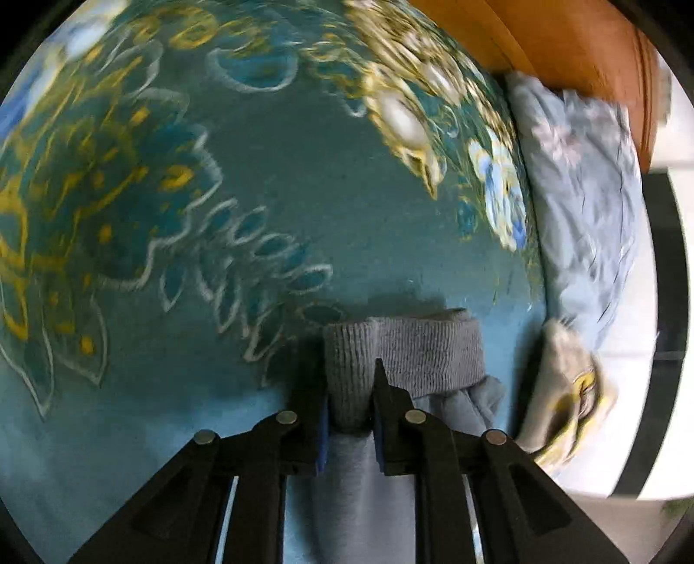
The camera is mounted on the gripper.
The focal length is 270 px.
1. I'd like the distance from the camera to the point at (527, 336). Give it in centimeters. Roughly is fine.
approx. 33 centimeters
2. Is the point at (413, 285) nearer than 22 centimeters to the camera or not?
yes
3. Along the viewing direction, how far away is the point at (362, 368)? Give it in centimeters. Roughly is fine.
approx. 10 centimeters
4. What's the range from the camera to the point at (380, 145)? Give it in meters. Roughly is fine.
approx. 0.15 meters
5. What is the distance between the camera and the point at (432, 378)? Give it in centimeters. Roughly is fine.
approx. 15 centimeters
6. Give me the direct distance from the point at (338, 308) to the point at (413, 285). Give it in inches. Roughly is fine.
approx. 2 inches
